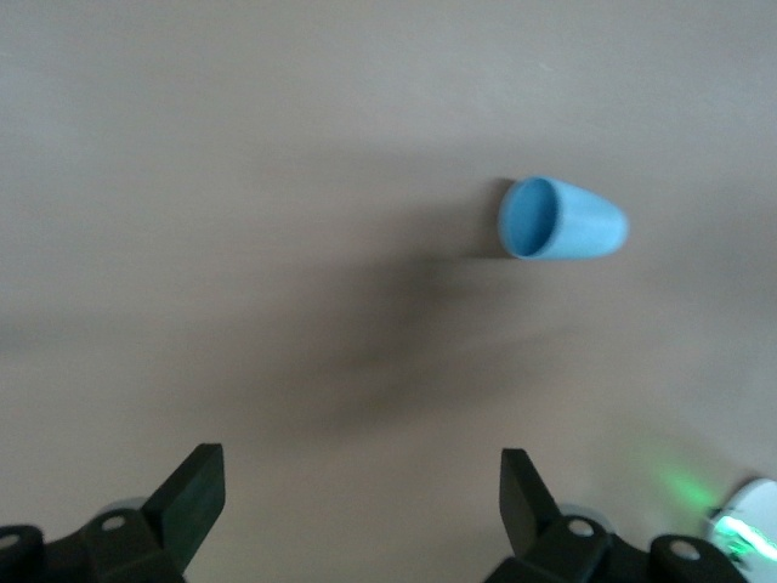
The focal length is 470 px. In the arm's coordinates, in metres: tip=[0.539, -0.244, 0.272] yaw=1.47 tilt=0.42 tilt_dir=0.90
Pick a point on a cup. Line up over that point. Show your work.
Cup: at (573, 225)
Going straight down, the gripper lands at: (269, 280)
Error right in the picture ≈ 0.254 m
Error up in the picture ≈ 0.041 m
Picture right, in the arm's axes = (cos(yaw), sin(yaw)) = (cos(1.47), sin(1.47)) = (0.101, 0.995)
Picture up, in the arm's axes = (-sin(yaw), cos(yaw)) = (-0.995, 0.101)
Move = error right · picture right + error up · picture up = 0.254 · (0.101, 0.995) + 0.041 · (-0.995, 0.101) = (-0.015, 0.257) m
Goal = tip + move = (0.539, -0.244) + (-0.015, 0.257) = (0.524, 0.013) m
Distance to move = √((-0.015)² + 0.257²) = 0.257 m
Lined up already (within 0.02 m)? 0.257 ≥ 0.02, so no
